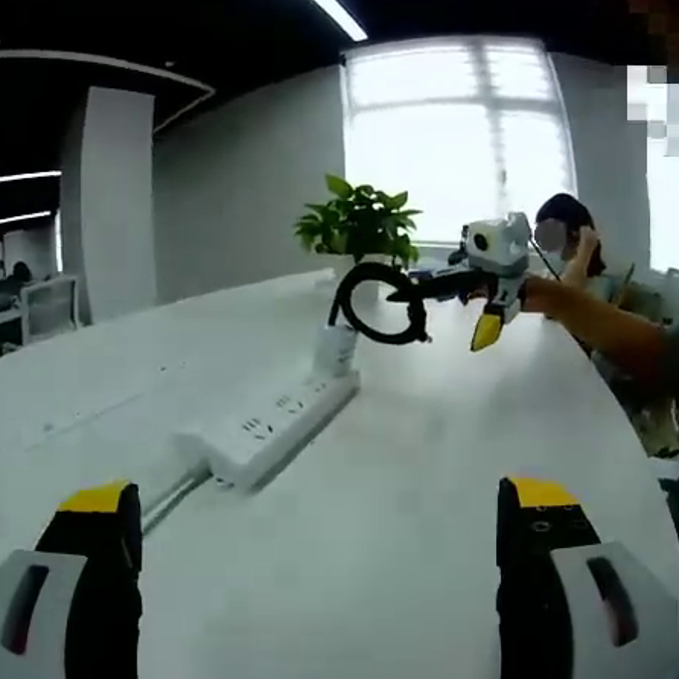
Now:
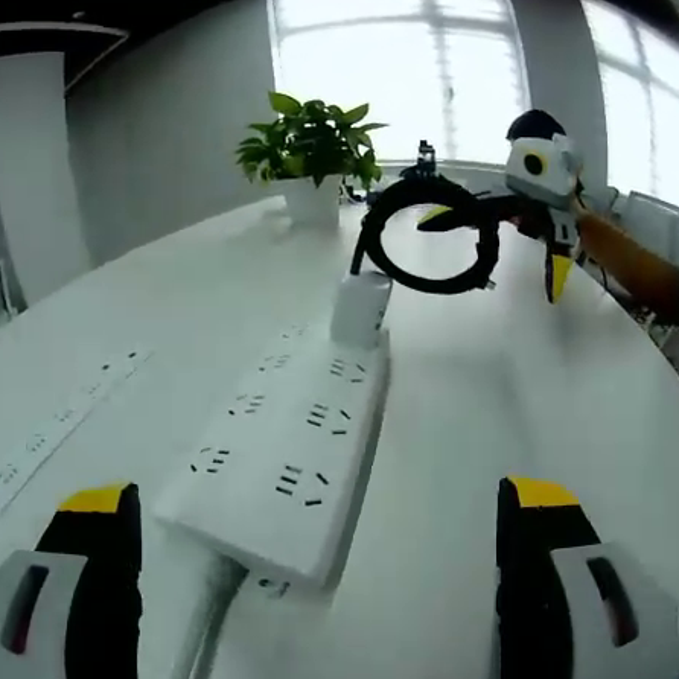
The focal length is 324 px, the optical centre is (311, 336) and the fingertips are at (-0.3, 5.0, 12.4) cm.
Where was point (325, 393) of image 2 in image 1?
[293, 392]
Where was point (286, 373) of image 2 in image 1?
[274, 379]
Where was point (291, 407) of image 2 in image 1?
[269, 394]
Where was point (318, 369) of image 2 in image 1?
[295, 380]
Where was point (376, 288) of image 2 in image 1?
[344, 335]
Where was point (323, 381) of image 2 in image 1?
[295, 386]
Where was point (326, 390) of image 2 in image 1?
[294, 390]
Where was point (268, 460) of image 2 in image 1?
[244, 414]
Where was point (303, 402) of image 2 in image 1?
[277, 394]
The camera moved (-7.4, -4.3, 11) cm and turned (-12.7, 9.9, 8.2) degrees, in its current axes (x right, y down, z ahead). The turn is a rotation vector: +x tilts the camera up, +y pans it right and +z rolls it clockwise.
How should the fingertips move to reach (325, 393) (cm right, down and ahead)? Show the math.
In image 1: (293, 392)
Lens distortion: small
Corrected for the turn = (293, 392) rotated by (12.7, -9.9, -8.2) degrees = (240, 326)
Disparity in x = 240 - 325 = -85 px
Pixels from centre = 240 - 311 = -71 px
Depth = (focal length * move right - pixels from centre * move ahead) / disparity = (324 * (-7.4) - (-71) * 11) / (-85) = (-2397.6 - (-781)) / (-85) = -1616.6 / (-85) = 19.0 cm
Right of the camera = (x - centre x) * depth / focal length = (325 - 311) * 19.0 / 324 = 0.8 cm
Down from the camera = (y - centre y) * depth / focal length = (393 - 336) * 19.0 / 324 = 3.3 cm
Offset = (right, down, depth) - fingertips = (0.8, 3.3, 19.0) - (-0.3, 5.0, 12.4) = (1.1, -1.7, 6.6) cm
Between the fingers? no
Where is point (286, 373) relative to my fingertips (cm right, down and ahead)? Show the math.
In image 1: (274, 379)
Lens distortion: small
Corrected for the turn = (274, 379) rotated by (12.7, -9.9, -8.2) degrees = (218, 316)
Disparity in x = 218 - 286 = -68 px
Pixels from centre = 218 - 311 = -93 px
Depth = (focal length * move right - pixels from centre * move ahead) / disparity = (324 * (-7.4) - (-93) * 11) / (-68) = (-2397.6 - (-1023)) / (-68) = -1374.6 / (-68) = 20.2 cm
Right of the camera = (x - centre x) * depth / focal length = (286 - 311) * 20.2 / 324 = -1.6 cm
Down from the camera = (y - centre y) * depth / focal length = (373 - 336) * 20.2 / 324 = 2.3 cm
Offset = (right, down, depth) - fingertips = (-1.6, 2.3, 20.2) - (-0.3, 5.0, 12.4) = (-1.3, -2.7, 7.8) cm
Between the fingers? no
